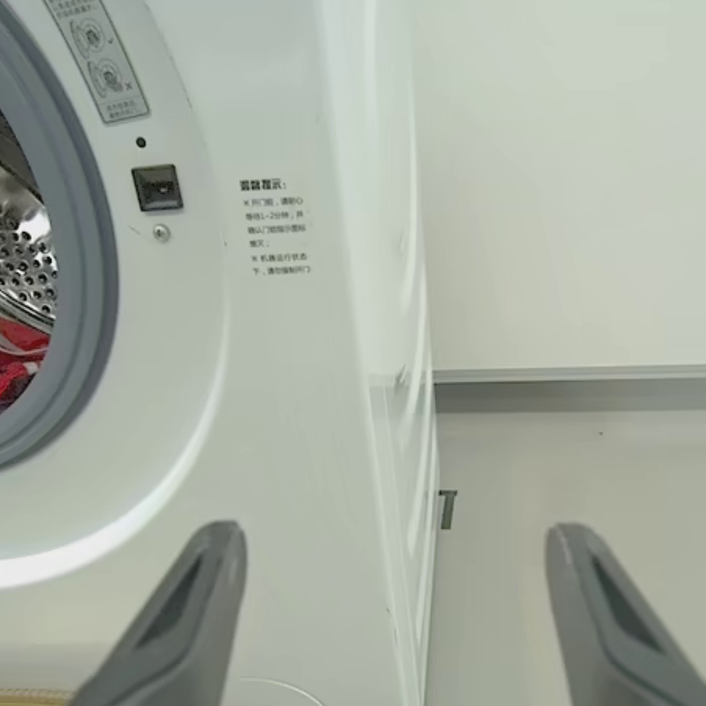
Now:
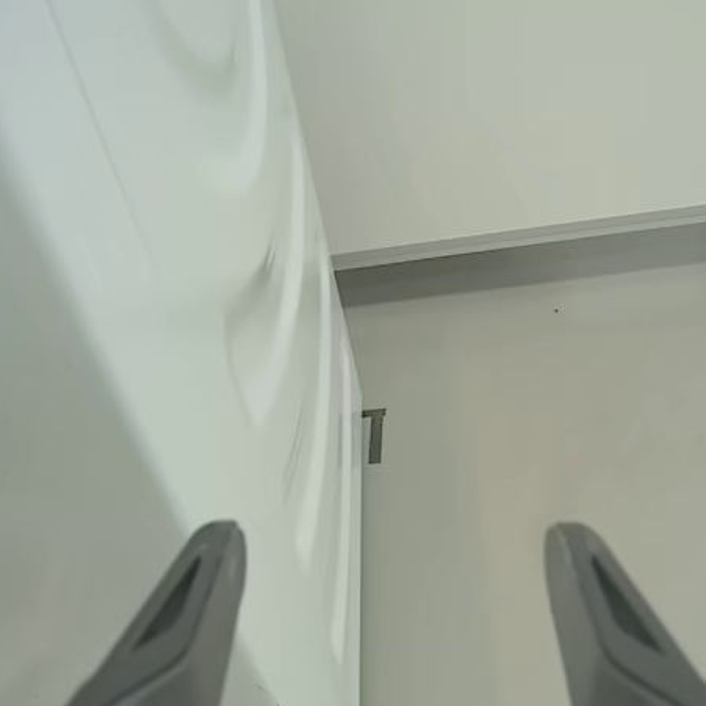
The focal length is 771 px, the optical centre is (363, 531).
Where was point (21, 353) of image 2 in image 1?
[324, 378]
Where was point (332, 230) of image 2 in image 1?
[437, 353]
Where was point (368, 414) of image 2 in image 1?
[444, 493]
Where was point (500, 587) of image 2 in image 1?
[541, 626]
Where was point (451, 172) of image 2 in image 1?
[532, 317]
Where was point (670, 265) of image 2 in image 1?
[701, 408]
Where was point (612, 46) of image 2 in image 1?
[665, 240]
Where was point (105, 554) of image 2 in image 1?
[325, 504]
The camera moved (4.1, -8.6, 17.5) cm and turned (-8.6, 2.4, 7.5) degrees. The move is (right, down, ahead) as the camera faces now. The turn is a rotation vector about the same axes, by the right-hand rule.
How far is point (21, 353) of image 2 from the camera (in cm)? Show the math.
In image 1: (324, 378)
Lens distortion: small
With the camera's turn undone = (324, 378) rotated by (8.6, -2.4, -7.5) degrees = (261, 262)
Parallax in x = 261 − 21 = 240 px
Pixels from centre = 261 − 363 = -102 px
Depth = (focal length × move right − pixels from centre × move ahead) ÷ parallax = (771 × 4.1 − (-102) × 17.5) ÷ 240 = (3161.1 − (-1785)) ÷ 240 = 4946.1 ÷ 240 = 20.6 cm
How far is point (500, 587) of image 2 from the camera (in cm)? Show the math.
In image 1: (541, 626)
Lens distortion: small
With the camera's turn undone = (541, 626) rotated by (8.6, -2.4, -7.5) degrees = (510, 488)
Parallax in y = 488 − 587 = -99 px
Pixels from centre = 488 − 531 = -43 px
Depth = (focal length × move down − pixels from centre × move ahead) ÷ parallax = (771 × (-8.6) − (-43) × 17.5) ÷ (-99) = (-6630.6 − (-752.5)) ÷ (-99) = -5878.1 ÷ (-99) = 59.4 cm
